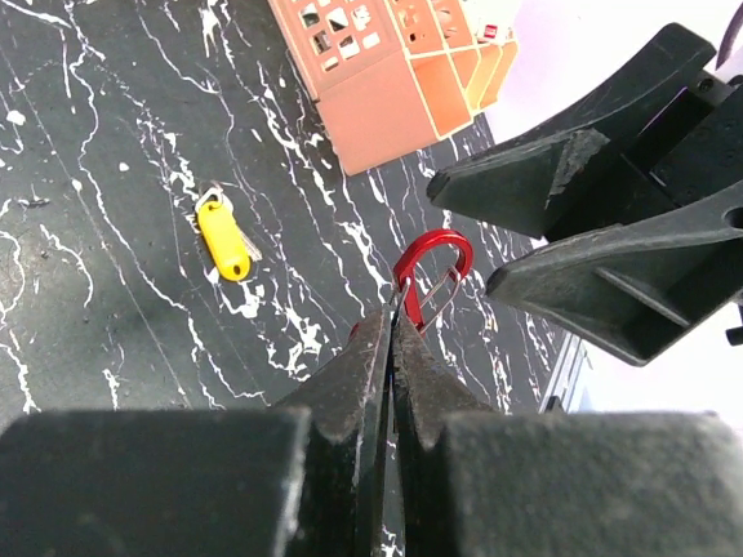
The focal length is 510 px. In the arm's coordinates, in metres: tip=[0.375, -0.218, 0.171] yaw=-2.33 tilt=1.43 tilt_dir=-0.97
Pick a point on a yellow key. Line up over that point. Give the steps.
Yellow key: at (226, 239)
Going straight down, the gripper lands at: (114, 382)
Error right in the picture ≈ 0.041 m
Error up in the picture ≈ 0.090 m
Picture right, in the arm's axes = (cos(yaw), sin(yaw)) = (cos(-2.33), sin(-2.33)) = (-0.688, -0.725)
Picture up, in the arm's axes = (-sin(yaw), cos(yaw)) = (0.725, -0.688)
Move = error right × picture right + error up × picture up = 0.041 × (-0.688, -0.725) + 0.090 × (0.725, -0.688) = (0.037, -0.092) m
New position = tip + move = (0.375, -0.218) + (0.037, -0.092) = (0.412, -0.310) m
Distance to move = √(0.037² + (-0.092)²) = 0.099 m
Lined up before moving (within 0.02 m)? 0.099 ≥ 0.02, so no
